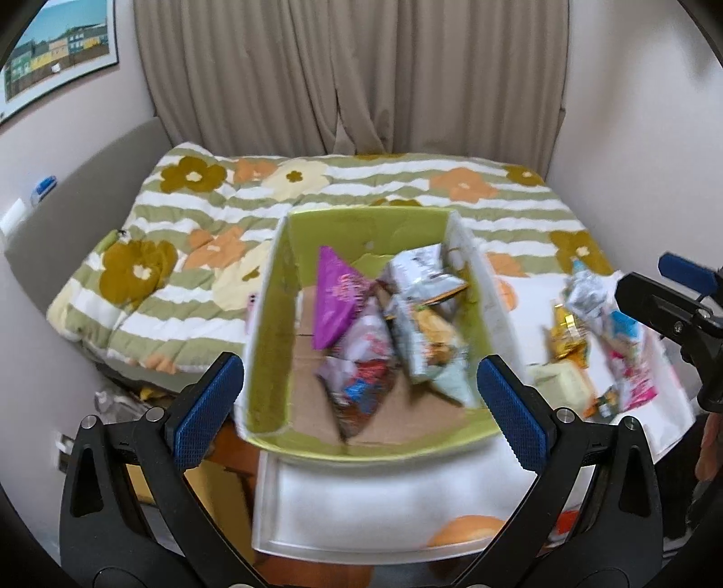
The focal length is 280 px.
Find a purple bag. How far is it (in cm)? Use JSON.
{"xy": [334, 294], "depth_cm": 31.9}
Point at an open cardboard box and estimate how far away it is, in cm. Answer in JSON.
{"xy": [271, 344], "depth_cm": 28.5}
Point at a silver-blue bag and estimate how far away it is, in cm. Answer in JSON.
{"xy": [587, 299], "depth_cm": 35.2}
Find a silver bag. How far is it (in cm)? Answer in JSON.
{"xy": [424, 272], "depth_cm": 35.6}
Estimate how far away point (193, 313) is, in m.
0.63
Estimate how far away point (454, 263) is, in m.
0.39
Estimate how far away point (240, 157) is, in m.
1.19
